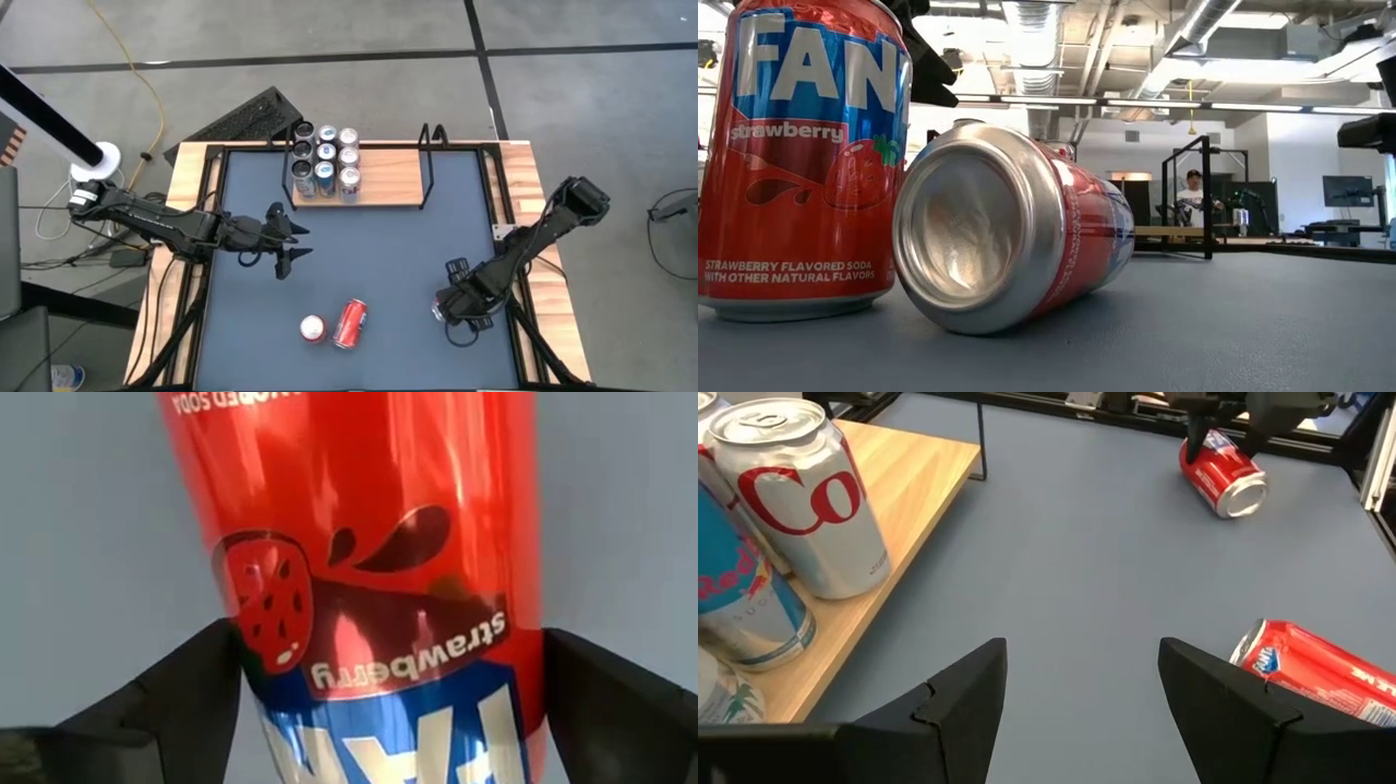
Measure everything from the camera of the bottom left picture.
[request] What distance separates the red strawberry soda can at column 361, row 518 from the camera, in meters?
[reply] About 0.072 meters.
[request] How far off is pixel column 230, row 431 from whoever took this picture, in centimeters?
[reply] About 7.2 centimeters.
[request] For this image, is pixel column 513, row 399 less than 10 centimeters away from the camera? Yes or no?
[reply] Yes.
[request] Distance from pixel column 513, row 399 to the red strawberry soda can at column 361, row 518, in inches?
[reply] About 1.2 inches.
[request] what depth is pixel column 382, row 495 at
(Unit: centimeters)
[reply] About 7.1 centimeters.
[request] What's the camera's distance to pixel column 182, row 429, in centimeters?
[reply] About 7.7 centimeters.
